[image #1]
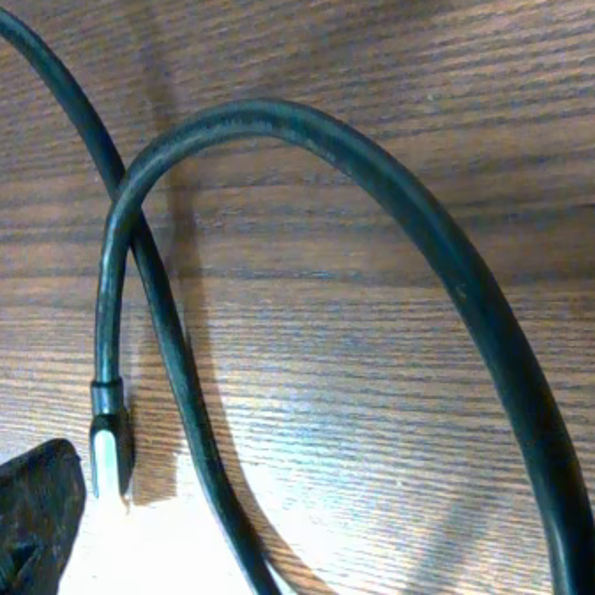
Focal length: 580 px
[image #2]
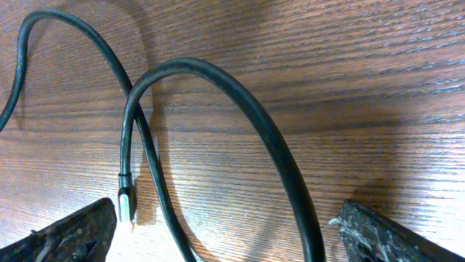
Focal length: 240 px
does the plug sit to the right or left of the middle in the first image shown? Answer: Left.
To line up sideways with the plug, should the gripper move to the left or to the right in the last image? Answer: Left.
